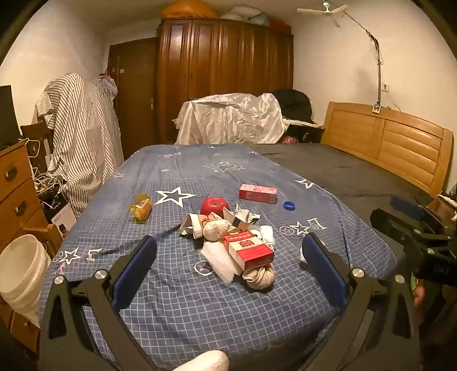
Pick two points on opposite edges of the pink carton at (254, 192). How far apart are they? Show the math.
Real size ≈ 12.8 cm
Edge pixels: (238, 190), (277, 196)
Size in the image = √((277 − 238)² + (196 − 190)²) = 39 px
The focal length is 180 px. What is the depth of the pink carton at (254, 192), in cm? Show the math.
Distance from the camera = focal length × real size / size in the image = 180 × 12.8 / 39 = 59.1 cm
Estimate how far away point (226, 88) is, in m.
1.93
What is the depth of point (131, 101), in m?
2.04
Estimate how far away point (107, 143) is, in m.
1.41
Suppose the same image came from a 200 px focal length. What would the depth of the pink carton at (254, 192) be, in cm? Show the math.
Distance from the camera = focal length × real size / size in the image = 200 × 12.8 / 39 = 65.6 cm
